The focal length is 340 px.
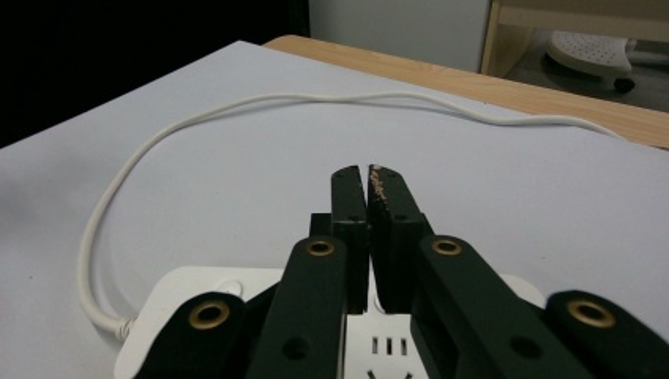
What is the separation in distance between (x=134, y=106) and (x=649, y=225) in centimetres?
52.7

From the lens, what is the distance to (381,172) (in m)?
0.10

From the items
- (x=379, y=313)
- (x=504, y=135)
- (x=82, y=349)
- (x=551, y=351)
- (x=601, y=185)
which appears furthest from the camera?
(x=504, y=135)

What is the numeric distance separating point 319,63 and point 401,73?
11.3cm

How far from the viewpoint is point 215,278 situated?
187 millimetres

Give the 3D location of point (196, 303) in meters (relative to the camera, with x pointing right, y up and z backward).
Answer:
(-0.024, -0.020, -0.061)

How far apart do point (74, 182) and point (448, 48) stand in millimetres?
1316

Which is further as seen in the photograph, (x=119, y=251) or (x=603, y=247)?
(x=119, y=251)

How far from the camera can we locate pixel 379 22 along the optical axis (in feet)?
4.48

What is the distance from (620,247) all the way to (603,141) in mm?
117

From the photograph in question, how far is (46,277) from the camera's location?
24.1cm

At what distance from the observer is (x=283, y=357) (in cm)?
4.7

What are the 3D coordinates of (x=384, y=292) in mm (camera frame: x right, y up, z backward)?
(12, -26, -85)

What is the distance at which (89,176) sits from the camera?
0.33 m

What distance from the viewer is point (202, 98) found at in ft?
1.43

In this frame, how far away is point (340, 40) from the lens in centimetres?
149.1

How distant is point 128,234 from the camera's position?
264mm

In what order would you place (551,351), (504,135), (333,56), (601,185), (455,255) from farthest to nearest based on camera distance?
(333,56) > (504,135) > (601,185) > (455,255) > (551,351)

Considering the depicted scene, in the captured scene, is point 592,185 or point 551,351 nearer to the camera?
point 551,351

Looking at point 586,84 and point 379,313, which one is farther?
point 586,84

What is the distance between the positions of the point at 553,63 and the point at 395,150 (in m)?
1.62

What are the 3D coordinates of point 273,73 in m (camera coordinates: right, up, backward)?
(-0.082, 0.159, -0.470)

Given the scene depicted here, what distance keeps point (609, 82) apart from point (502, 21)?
1.867 ft
